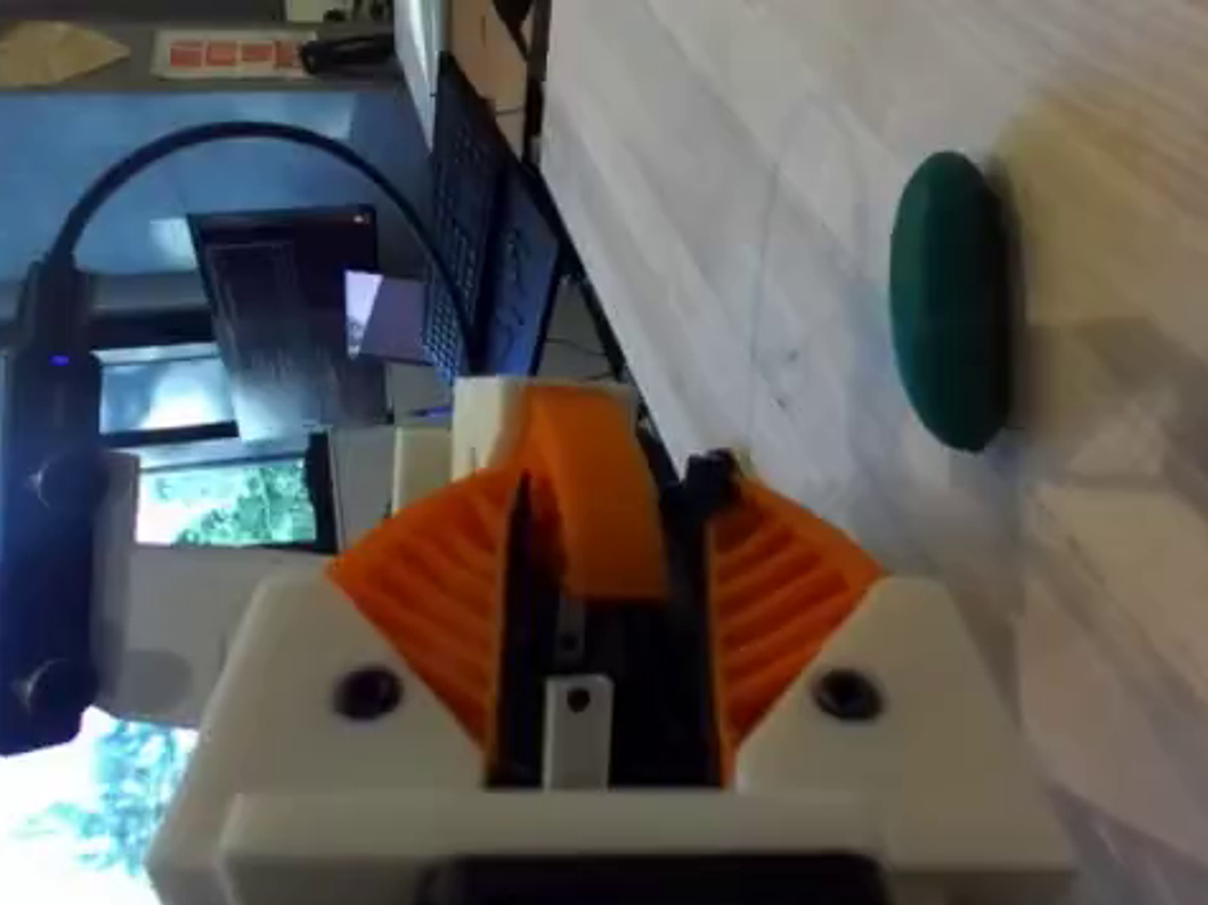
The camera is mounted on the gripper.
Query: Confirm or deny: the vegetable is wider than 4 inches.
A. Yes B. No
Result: B
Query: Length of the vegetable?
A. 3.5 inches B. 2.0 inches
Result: A
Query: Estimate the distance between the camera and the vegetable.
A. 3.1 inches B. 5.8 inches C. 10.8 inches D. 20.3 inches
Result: C
